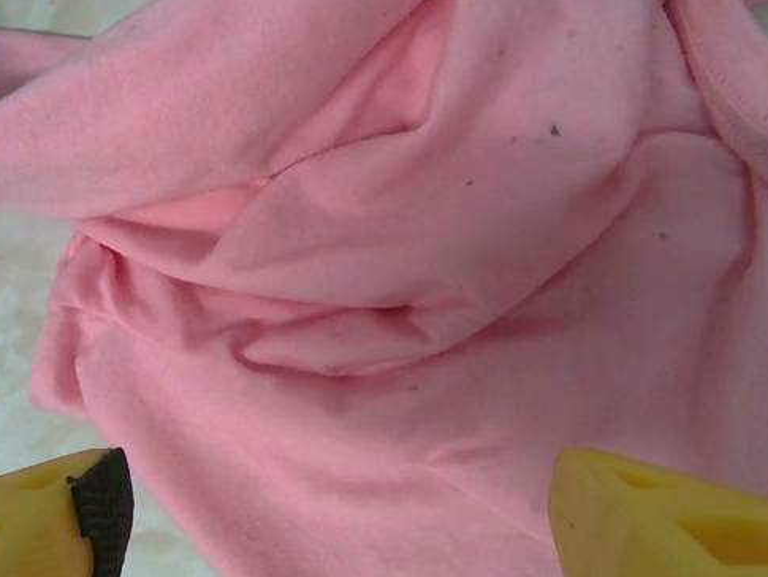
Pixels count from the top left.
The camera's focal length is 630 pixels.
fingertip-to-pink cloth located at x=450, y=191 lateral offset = 3.1 centimetres to the right
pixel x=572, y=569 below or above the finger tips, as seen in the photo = below
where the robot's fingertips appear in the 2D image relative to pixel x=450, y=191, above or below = below
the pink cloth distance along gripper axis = 9.3 centimetres
